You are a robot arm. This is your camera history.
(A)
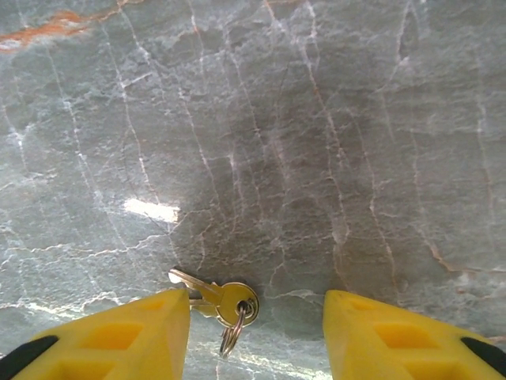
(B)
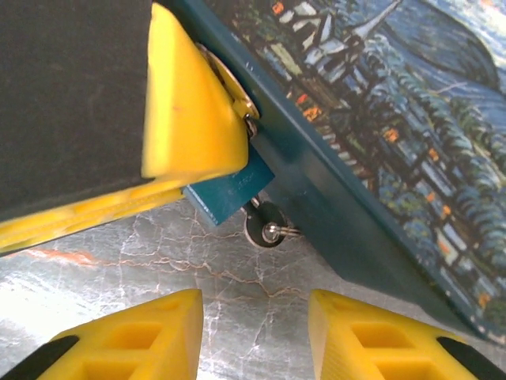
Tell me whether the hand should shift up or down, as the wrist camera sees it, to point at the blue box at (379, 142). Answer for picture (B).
Up
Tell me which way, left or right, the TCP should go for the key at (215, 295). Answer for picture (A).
Left
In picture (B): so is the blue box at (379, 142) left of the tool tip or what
No
